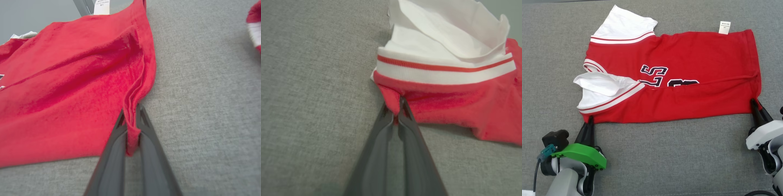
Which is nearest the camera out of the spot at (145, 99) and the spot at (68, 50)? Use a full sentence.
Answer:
Of the spot at (145, 99) and the spot at (68, 50), nearest the camera position is the spot at (145, 99).
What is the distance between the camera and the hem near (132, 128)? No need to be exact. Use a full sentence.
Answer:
In this image, the depth of the hem near (132, 128) is roughly 8 centimeters.
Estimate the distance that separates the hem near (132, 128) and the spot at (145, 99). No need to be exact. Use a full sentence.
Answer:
Going straight from the hem near (132, 128) to the spot at (145, 99) covers 4 centimeters.
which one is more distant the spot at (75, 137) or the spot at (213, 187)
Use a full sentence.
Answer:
As for the spot at (75, 137) and the spot at (213, 187), the farther away is the spot at (75, 137).
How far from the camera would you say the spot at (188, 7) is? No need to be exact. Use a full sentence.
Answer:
In this image, the depth of the spot at (188, 7) is roughly 18 centimeters.
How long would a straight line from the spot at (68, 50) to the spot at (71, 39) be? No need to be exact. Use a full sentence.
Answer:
Between the spot at (68, 50) and the spot at (71, 39), the distance is 3 centimeters.
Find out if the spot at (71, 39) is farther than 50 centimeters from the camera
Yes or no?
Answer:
no
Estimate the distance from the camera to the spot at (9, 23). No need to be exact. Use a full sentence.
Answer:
In camera coordinates, the spot at (9, 23) has a depth of 58 centimeters.
